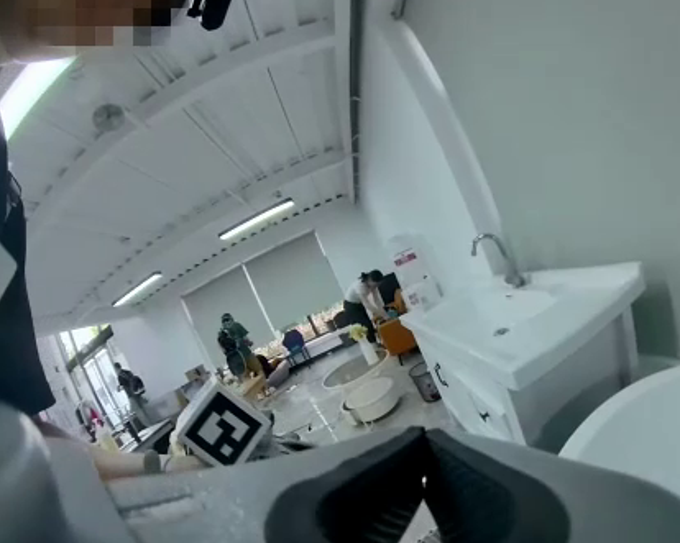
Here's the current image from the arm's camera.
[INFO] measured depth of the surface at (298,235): 17.8 ft
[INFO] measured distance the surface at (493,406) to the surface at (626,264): 1.8 ft
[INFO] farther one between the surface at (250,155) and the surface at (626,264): The surface at (250,155)
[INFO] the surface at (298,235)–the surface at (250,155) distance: 8.3 ft
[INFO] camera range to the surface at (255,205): 13.1 ft
